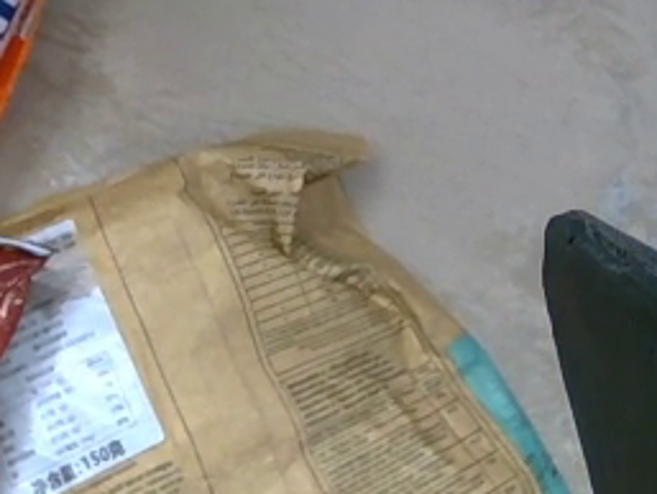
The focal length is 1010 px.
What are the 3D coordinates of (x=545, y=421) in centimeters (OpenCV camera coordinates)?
(8.9, 7.0, 43.2)

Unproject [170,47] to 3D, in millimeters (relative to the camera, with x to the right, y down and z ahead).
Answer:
(-71, -89, 436)

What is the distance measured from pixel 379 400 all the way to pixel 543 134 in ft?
0.53

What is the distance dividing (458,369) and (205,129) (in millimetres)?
145

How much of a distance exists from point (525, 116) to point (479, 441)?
0.531 feet

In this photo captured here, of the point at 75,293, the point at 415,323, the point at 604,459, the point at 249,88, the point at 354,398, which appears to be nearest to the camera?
the point at 604,459

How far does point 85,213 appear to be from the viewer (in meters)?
0.37

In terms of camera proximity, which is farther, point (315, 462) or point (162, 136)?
point (162, 136)

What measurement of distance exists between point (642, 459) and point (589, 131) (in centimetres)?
37.7

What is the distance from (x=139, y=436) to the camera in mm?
338

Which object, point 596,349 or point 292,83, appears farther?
point 292,83

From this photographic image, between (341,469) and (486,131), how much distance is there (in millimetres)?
179

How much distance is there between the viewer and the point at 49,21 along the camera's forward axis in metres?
0.43

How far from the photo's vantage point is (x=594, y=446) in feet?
0.45

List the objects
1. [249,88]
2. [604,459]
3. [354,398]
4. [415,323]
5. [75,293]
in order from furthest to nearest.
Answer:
[249,88] → [415,323] → [354,398] → [75,293] → [604,459]

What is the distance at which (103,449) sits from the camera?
0.34 meters

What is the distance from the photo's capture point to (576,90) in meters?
0.48

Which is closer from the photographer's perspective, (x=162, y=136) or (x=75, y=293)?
(x=75, y=293)

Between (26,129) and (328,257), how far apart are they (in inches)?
5.39

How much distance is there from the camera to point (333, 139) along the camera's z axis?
0.42 metres

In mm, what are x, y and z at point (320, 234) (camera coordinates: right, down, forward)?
(-4, -6, 412)

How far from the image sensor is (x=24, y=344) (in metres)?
0.34

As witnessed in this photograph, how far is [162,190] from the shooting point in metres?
0.37
